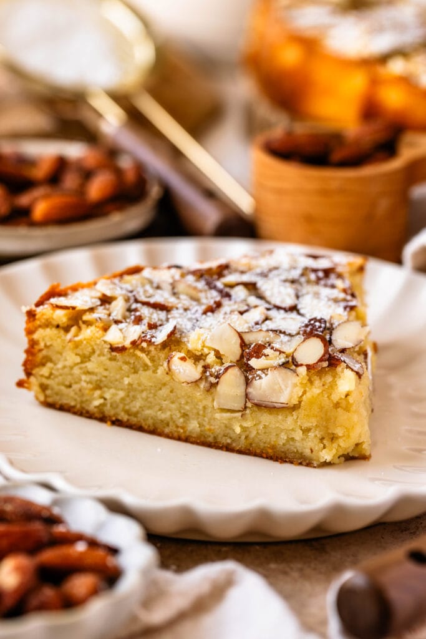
> What's nearer the camera in this picture, the roasted almond at (78, 560) or the toasted sliced almond at (272, 389)? Reply in plain English.
The roasted almond is closest.
> What's nearer the camera in this picture, the wooden knife handle at (180, 184) or the almond cake at (214, 354)? Reply in plain English.
The almond cake is closest.
> What's nearer the camera in this picture, the pile of almonds at (338, 145) or the spot at (189, 540)? Reply in plain English.
The spot at (189, 540) is closest.
> What's nearer the camera in this picture, the spot at (112, 223) or the spot at (101, 456)? Reply in plain English.
The spot at (101, 456) is closest.
